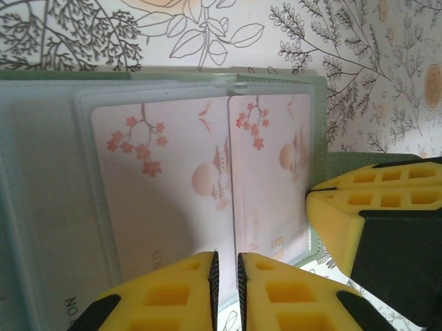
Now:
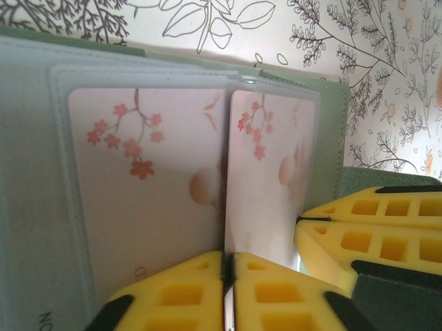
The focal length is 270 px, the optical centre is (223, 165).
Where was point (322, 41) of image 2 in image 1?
[308, 53]
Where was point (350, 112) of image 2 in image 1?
[339, 114]
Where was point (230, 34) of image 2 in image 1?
[225, 52]
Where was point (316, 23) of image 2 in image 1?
[302, 38]
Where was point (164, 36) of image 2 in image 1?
[170, 57]
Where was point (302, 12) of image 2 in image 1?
[288, 30]
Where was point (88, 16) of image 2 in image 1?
[111, 46]
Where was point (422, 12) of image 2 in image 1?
[403, 22]
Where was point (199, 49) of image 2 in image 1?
[200, 67]
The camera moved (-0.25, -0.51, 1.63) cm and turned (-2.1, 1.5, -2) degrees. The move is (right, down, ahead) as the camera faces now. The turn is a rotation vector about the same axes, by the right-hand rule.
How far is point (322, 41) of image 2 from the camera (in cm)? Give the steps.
In image 1: (308, 53)
Lens distortion: small
With the camera's turn undone = (308, 53) rotated by (2.1, -1.5, 2) degrees = (306, 45)
Shift in x = 306 - 322 = -16 px
Pixels from centre = 306 - 223 = 83 px
Depth = (focal length * move right - pixels from centre * move ahead) / shift = (270 * (-0.25) - 83 * 1.63) / (-16) = (-67.5 - 135.29) / (-16) = -202.79 / (-16) = 12.7 cm
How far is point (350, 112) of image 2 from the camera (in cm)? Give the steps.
In image 1: (339, 114)
Lens distortion: small
With the camera's turn undone = (339, 114) rotated by (2.1, -1.5, 2) degrees = (333, 108)
Shift in x = 333 - 350 = -17 px
Pixels from centre = 333 - 223 = 110 px
Depth = (focal length * move right - pixels from centre * move ahead) / shift = (270 * (-0.25) - 110 * 1.63) / (-17) = (-67.5 - 179.3) / (-17) = -246.8 / (-17) = 14.5 cm
